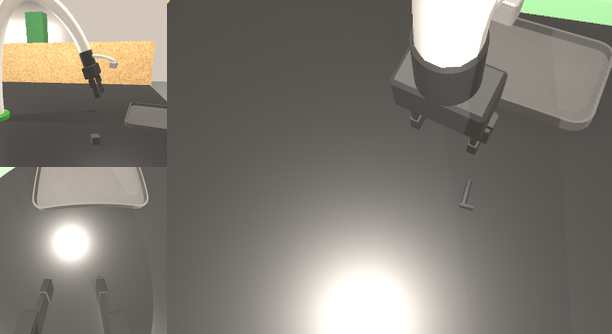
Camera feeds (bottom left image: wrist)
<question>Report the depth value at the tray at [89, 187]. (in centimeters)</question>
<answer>17.0 centimeters</answer>
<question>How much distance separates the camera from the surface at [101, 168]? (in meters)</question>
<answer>0.163 meters</answer>
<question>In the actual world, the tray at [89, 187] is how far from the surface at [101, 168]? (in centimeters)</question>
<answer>6.2 centimeters</answer>
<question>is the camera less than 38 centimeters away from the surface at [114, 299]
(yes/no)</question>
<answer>Yes</answer>
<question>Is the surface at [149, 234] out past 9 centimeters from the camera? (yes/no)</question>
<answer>Yes</answer>
